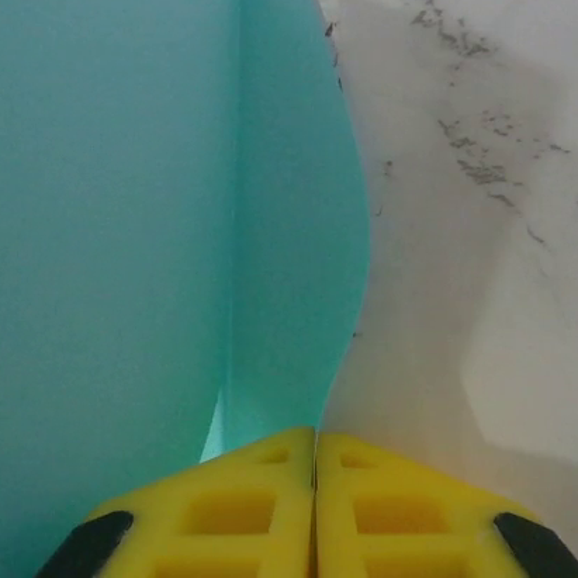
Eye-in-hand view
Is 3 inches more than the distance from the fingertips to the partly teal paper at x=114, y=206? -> Yes
